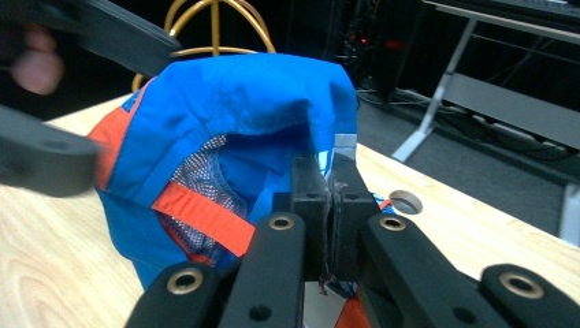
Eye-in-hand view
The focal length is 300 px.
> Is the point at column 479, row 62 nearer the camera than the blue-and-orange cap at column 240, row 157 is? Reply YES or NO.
NO
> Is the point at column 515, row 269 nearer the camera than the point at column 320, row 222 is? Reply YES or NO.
YES
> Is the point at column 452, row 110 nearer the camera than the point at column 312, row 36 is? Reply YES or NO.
NO
